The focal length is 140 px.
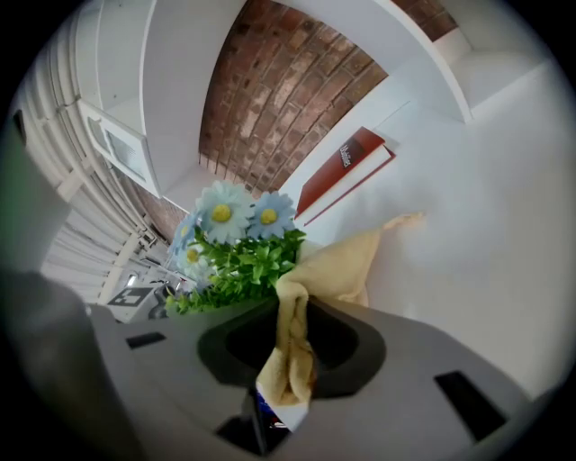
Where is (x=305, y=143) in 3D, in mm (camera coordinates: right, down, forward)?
(48, -320, 457)

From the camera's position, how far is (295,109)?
1.199 feet

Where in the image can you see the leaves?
(240,266)

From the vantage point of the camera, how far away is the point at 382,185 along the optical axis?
0.184 meters

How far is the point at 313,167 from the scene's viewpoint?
1.437 feet

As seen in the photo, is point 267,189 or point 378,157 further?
point 267,189

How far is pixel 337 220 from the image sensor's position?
0.247 meters

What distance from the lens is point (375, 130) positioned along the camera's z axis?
0.912ft

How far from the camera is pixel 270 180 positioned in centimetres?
64.3

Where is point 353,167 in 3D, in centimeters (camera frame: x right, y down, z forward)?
(10.7, -10.9, 21.6)

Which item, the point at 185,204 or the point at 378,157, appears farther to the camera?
the point at 185,204

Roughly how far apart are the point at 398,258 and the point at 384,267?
0.017 meters

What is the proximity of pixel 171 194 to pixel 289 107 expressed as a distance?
573 mm

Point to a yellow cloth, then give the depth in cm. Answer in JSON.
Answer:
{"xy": [337, 266], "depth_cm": 12.1}

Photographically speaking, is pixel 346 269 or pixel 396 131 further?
pixel 396 131

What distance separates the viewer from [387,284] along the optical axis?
4.37 inches

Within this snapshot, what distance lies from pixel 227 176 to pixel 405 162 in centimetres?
78.1

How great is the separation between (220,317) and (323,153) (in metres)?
0.460

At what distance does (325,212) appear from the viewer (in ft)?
0.982
